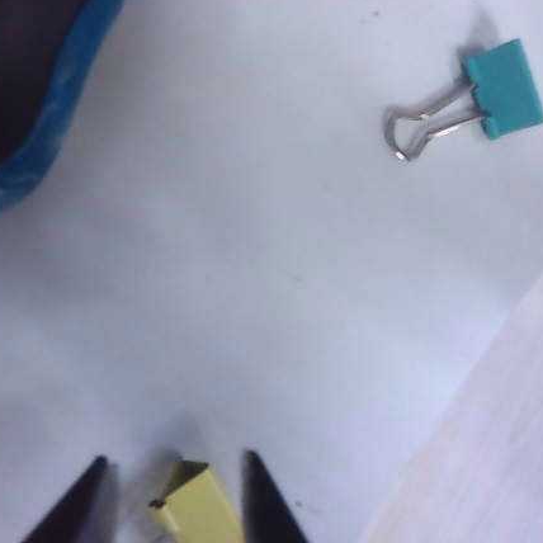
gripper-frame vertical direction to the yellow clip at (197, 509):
down
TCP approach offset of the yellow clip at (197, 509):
0.024 metres
